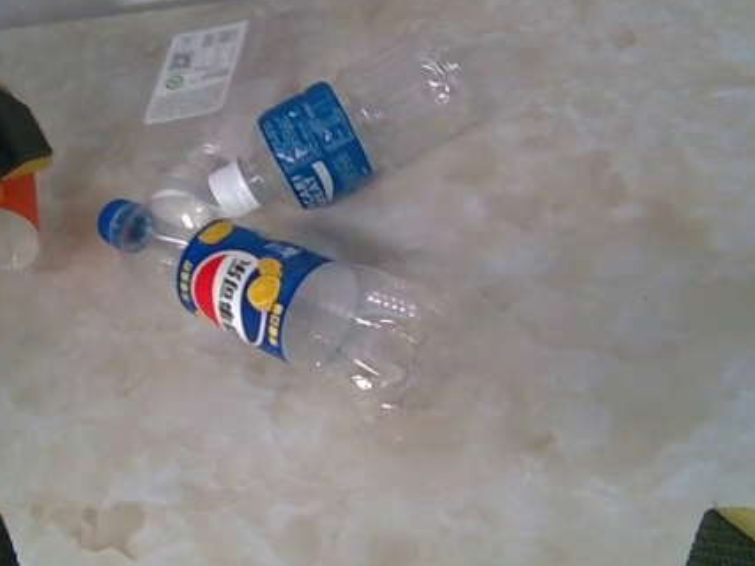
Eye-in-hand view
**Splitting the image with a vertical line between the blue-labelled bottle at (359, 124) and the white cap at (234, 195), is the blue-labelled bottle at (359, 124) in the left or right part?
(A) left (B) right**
(B)

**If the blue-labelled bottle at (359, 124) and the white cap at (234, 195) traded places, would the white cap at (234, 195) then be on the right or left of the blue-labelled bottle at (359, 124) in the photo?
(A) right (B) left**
(A)

